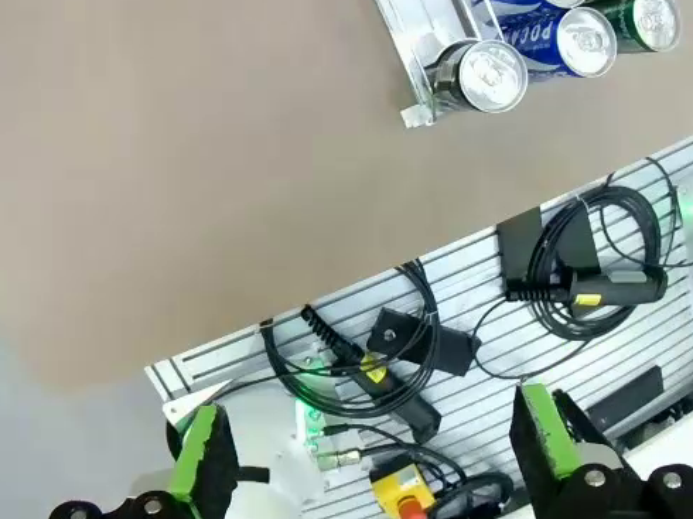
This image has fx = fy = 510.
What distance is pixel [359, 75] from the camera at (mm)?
444 millimeters
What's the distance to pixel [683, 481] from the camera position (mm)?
87 millimeters
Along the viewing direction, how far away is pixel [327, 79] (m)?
0.443 meters
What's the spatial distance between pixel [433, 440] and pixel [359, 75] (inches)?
21.6 inches
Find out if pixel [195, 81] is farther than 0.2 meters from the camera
yes
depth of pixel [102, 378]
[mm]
515 millimeters
